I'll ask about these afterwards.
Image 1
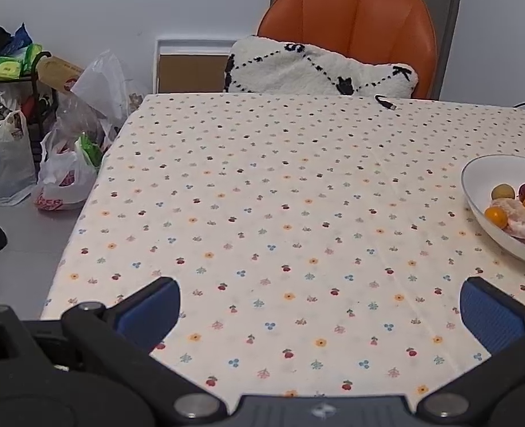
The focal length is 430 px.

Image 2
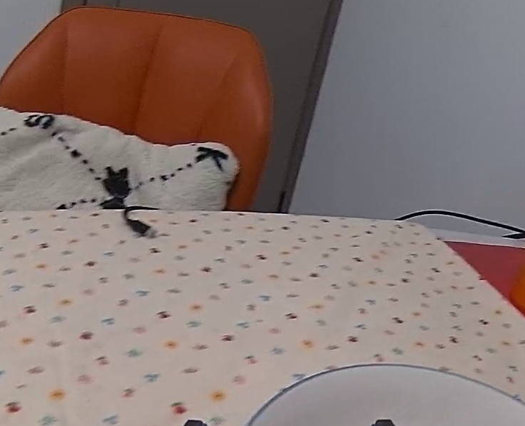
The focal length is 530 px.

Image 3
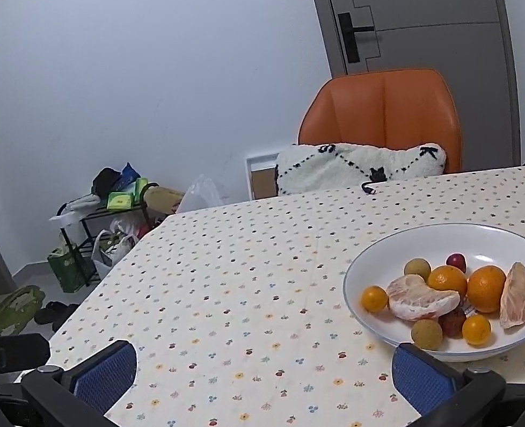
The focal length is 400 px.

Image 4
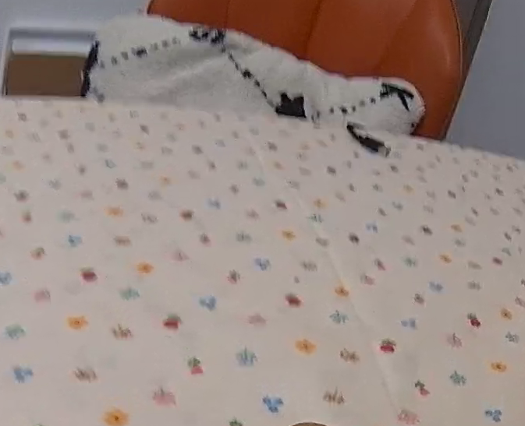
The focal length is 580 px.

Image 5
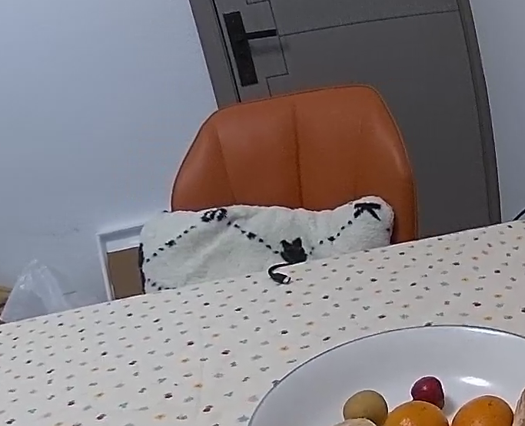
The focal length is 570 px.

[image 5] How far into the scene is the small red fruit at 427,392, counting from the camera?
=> 0.328 m
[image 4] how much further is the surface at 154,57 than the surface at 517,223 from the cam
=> 0.377 m
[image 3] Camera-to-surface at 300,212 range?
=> 0.639 m
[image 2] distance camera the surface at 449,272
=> 0.483 m
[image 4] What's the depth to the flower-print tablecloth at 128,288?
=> 0.233 m
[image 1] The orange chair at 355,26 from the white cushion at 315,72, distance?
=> 0.211 m
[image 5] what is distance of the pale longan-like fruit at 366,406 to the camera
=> 0.324 m
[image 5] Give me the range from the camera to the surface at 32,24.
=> 1.684 m
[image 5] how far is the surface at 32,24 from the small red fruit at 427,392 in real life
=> 1.745 m
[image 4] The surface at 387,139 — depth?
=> 0.460 m
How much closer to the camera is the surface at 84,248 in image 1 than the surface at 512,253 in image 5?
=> 0.209 m
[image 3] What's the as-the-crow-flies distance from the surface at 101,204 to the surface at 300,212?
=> 1.676 m
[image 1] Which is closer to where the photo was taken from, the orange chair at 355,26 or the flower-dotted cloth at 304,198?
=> the flower-dotted cloth
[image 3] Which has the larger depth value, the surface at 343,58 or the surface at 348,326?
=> the surface at 343,58
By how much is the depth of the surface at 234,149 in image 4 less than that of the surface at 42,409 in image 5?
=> 0.059 m
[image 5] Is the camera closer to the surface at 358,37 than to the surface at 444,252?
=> no
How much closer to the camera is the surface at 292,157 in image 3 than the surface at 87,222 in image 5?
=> 0.764 m
